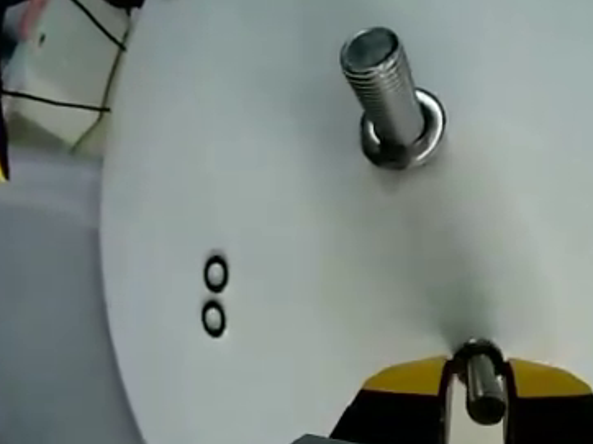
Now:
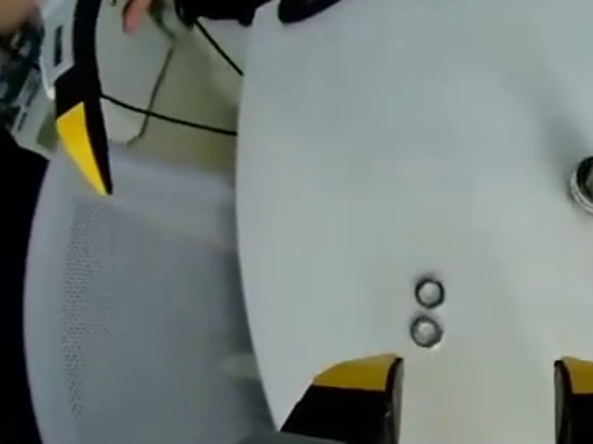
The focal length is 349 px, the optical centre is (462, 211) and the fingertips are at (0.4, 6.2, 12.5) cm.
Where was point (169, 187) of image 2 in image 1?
[51, 175]
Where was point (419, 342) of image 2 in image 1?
[209, 330]
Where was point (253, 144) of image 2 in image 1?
[123, 124]
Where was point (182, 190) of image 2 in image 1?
[65, 174]
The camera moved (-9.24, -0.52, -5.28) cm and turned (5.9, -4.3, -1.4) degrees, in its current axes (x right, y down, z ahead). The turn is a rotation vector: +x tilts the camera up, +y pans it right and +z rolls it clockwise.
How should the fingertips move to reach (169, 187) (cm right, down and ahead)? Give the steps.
Same point in image 1: (51, 175)
Lens distortion: too large to triangulate
Depth by eye ≈ 19.9 cm
Right of the camera ≈ -22.8 cm
Down from the camera ≈ -1.8 cm
Offset = (right, down, depth) - fingertips = (-22.8, -1.8, 19.9) - (0.4, 6.2, 12.5) = (-23.2, -8.0, 7.4) cm
Between the fingers? no
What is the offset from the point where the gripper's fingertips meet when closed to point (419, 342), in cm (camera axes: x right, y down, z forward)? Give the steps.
Same point in image 1: (209, 330)
Lens distortion: too large to triangulate
Depth by eye ≈ 19.1 cm
Right of the camera ≈ -2.5 cm
Down from the camera ≈ 7.6 cm
Offset = (right, down, depth) - fingertips = (-2.5, 7.6, 19.1) - (0.4, 6.2, 12.5) = (-2.9, 1.4, 6.6) cm
Between the fingers? no
